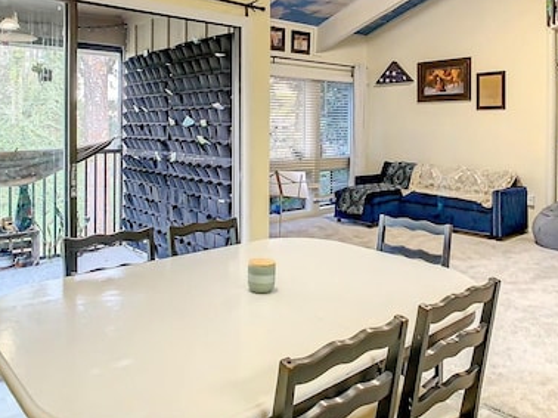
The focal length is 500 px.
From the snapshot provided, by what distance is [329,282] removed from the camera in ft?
6.29

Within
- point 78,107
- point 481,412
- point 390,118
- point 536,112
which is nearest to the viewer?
point 481,412

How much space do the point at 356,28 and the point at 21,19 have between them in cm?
500

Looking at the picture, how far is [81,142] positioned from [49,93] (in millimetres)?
444

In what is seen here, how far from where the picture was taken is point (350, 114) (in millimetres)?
8000

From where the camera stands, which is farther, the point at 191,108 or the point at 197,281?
the point at 191,108

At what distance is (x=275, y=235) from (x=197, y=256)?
431 centimetres

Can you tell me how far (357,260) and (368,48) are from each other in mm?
6452

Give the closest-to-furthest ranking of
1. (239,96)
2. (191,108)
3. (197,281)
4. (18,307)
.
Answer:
(18,307) → (197,281) → (239,96) → (191,108)

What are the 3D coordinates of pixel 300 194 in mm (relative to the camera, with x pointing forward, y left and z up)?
(6418, -271, 204)

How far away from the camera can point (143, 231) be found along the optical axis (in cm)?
227

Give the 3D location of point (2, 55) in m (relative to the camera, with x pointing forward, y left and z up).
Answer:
(2.87, 1.65, 0.92)

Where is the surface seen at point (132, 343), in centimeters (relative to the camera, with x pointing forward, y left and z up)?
(140, 40, -36)

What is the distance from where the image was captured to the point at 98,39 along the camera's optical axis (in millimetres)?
5042

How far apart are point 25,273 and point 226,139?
69.2 inches

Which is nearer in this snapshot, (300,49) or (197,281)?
(197,281)

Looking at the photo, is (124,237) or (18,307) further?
(124,237)

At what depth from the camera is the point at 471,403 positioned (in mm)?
1642

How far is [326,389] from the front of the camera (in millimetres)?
1187

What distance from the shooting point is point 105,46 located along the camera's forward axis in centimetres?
511

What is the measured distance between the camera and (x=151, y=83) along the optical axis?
5.11 meters

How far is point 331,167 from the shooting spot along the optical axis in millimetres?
7826

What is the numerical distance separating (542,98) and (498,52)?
2.70ft
